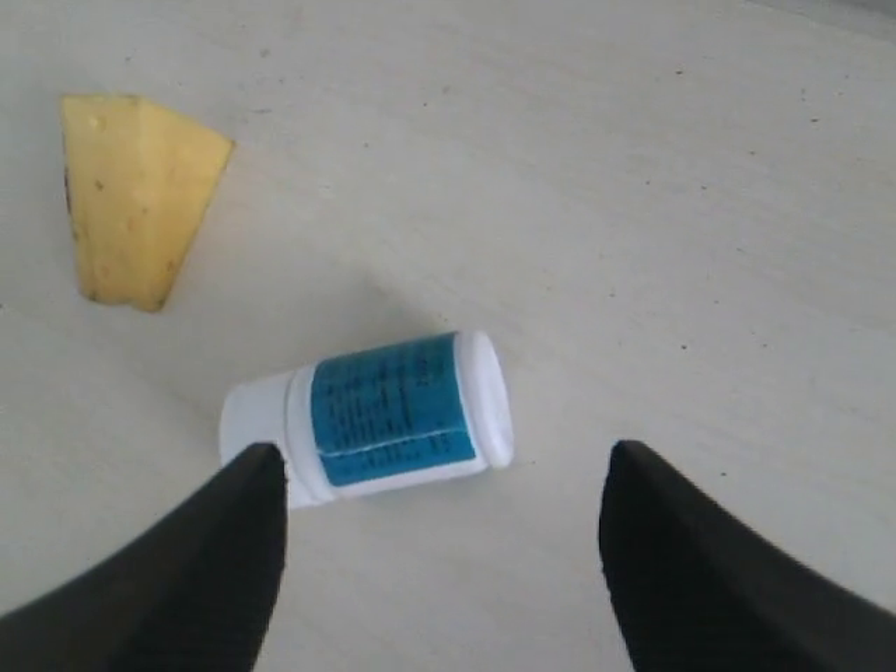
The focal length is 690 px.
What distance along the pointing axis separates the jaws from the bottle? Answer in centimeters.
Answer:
4.6
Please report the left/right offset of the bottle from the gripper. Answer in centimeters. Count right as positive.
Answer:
-0.6
